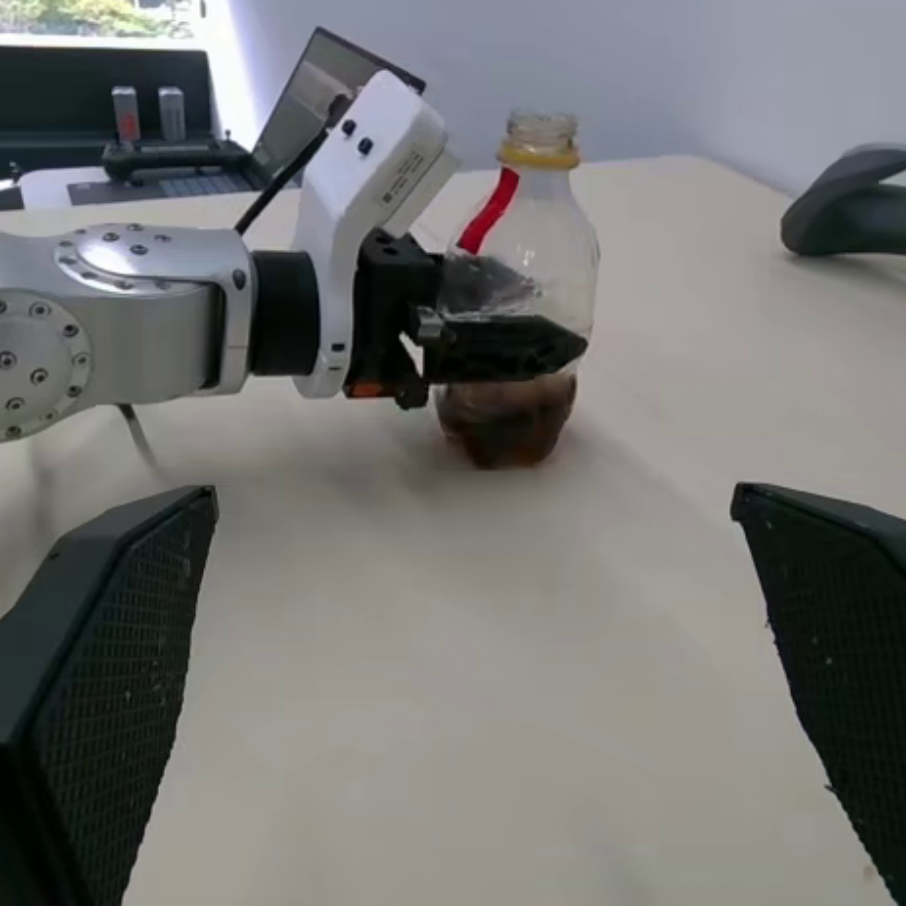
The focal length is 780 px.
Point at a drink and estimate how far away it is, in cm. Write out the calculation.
Pixel: (507, 425)
Edge pixels: (445, 431), (567, 417)
Span in pixels = sqrt((567 - 445)^2 + (431 - 417)^2) = 123 px
True span ≈ 5.9 cm
Distance from the camera = focal length * true span / span in pixels = 780 * 5.9 / 123 = 37.4 cm
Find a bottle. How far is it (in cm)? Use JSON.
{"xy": [519, 259], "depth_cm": 31.7}
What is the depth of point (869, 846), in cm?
7.5
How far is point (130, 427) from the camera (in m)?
0.383
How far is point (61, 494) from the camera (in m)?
0.344
